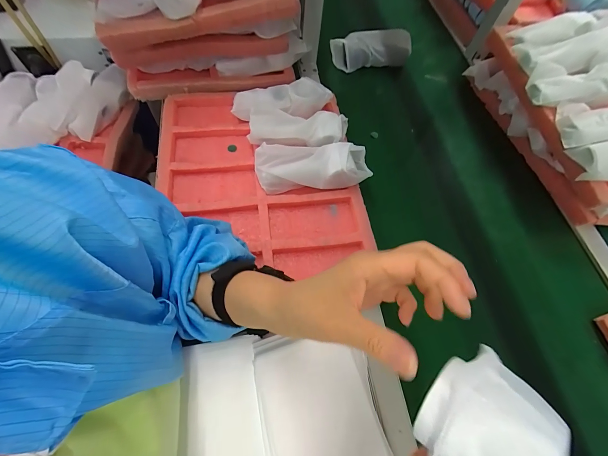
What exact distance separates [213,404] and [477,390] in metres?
0.302

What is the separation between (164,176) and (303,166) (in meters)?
0.237

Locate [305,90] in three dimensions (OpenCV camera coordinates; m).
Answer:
(0.003, -0.255, 0.530)

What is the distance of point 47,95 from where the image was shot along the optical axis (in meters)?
0.569

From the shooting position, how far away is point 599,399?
0.443 m

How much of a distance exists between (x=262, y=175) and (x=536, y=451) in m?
0.423

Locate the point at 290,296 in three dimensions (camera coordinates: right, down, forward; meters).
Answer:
(-0.011, 0.055, 0.229)

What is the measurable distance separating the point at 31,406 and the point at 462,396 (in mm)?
218

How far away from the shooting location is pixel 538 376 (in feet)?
1.680

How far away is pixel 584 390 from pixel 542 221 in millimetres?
295

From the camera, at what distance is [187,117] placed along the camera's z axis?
56.9cm

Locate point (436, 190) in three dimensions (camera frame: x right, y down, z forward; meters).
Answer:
(0.349, -0.098, 0.752)

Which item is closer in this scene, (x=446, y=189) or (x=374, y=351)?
(x=374, y=351)

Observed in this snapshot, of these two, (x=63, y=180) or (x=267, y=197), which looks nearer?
(x=63, y=180)

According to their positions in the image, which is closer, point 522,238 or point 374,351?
point 374,351

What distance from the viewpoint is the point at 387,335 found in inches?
6.72

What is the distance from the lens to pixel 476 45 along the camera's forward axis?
705 millimetres

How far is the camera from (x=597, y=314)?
1.497 ft

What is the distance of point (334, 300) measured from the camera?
202 millimetres

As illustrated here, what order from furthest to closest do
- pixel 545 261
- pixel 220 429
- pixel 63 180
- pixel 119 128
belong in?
pixel 119 128, pixel 545 261, pixel 220 429, pixel 63 180

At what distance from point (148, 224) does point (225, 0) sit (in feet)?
1.375

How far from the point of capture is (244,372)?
350mm

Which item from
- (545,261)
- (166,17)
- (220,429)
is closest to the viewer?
(220,429)
